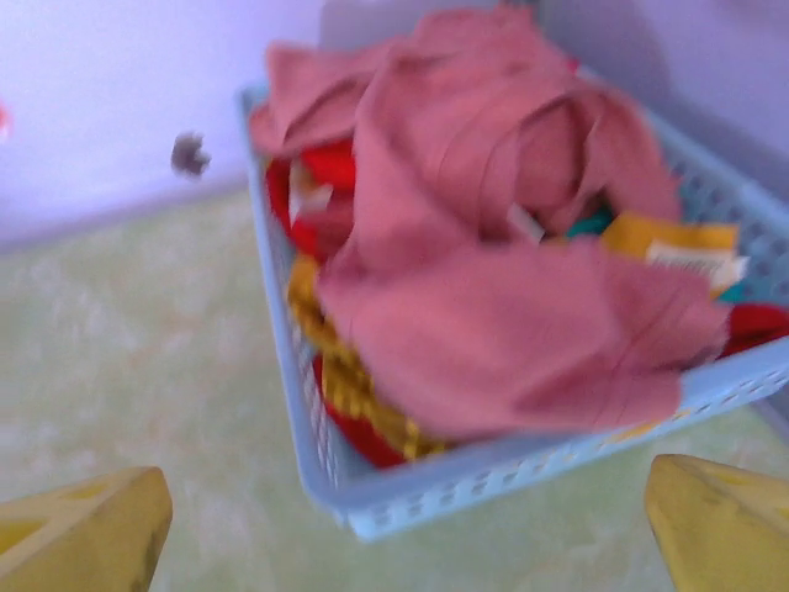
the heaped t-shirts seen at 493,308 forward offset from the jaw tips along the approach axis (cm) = 7.8
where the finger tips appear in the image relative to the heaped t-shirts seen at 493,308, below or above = below
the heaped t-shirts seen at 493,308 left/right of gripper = right
